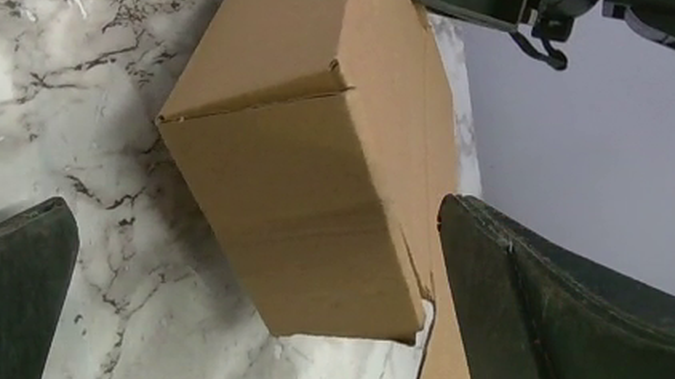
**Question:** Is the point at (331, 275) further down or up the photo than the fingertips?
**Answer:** The point at (331, 275) is further down in the photo.

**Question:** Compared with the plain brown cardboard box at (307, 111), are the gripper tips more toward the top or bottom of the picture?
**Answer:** The gripper tips are nearer the bottom of the picture than the plain brown cardboard box at (307, 111).

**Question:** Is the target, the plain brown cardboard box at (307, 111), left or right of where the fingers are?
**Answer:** For the plain brown cardboard box at (307, 111), it's right.

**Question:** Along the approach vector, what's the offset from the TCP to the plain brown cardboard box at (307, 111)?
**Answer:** Approx. 1.6 cm.

